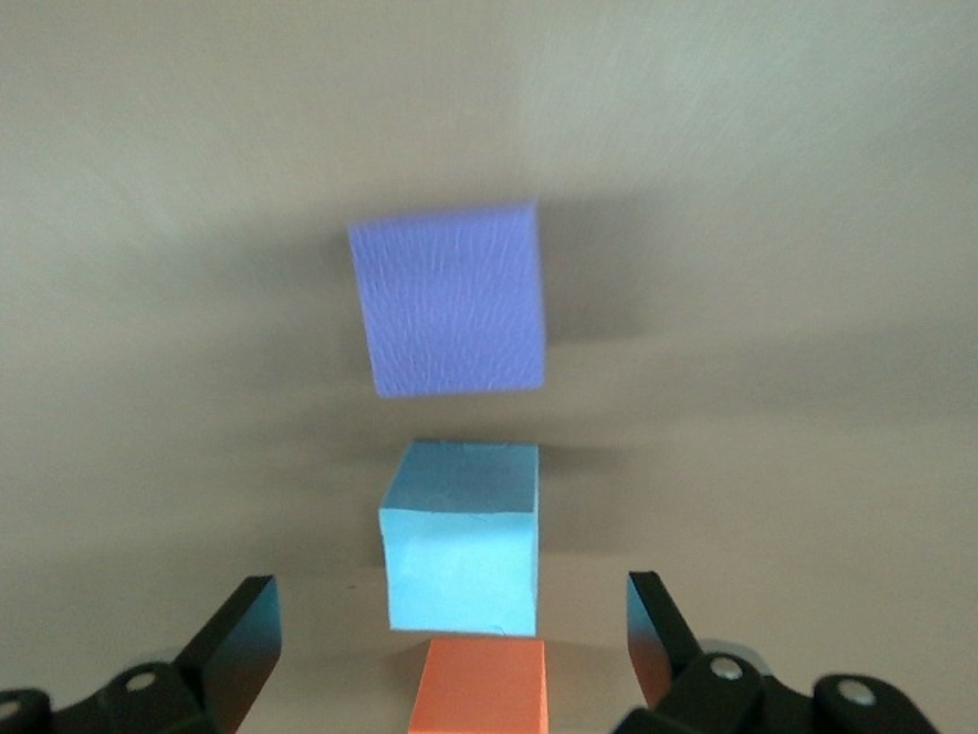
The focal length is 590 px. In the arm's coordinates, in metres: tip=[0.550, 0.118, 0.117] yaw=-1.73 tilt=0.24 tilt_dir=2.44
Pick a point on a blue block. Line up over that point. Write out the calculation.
Blue block: pixel (460, 511)
Spot straight below the gripper: (498, 417)
Offset right in the image ≈ -0.009 m
Offset up in the image ≈ -0.016 m
Image right, in the arm's axes = (cos(yaw), sin(yaw)) = (cos(-1.73), sin(-1.73)) = (-0.159, -0.987)
Image up, in the arm's axes = (-sin(yaw), cos(yaw)) = (0.987, -0.159)
Move = offset right × image right + offset up × image up = -0.009 × (-0.159, -0.987) + (-0.016) × (0.987, -0.159) = (-0.014, 0.011) m
Target = tip + move = (0.550, 0.118) + (-0.014, 0.011) = (0.536, 0.129) m
Length of the move = √((-0.014)² + 0.011²) = 0.018 m
Already lined up (within 0.02 m)? 0.018 < 0.02, so yes
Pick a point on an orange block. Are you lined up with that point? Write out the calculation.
Orange block: pixel (483, 684)
Spot straight below the gripper: (498, 417)
Offset right in the image ≈ -0.007 m
Offset up in the image ≈ -0.139 m
Image right, in the arm's axes = (cos(yaw), sin(yaw)) = (cos(-1.73), sin(-1.73)) = (-0.159, -0.987)
Image up, in the arm's axes = (-sin(yaw), cos(yaw)) = (0.987, -0.159)
Move = offset right × image right + offset up × image up = -0.007 × (-0.159, -0.987) + (-0.139) × (0.987, -0.159) = (-0.136, 0.029) m
Target = tip + move = (0.550, 0.118) + (-0.136, 0.029) = (0.414, 0.147) m
Length of the move = √((-0.136)² + 0.029²) = 0.139 m
Lined up (within 0.02 m)? 0.139 ≥ 0.02, so no
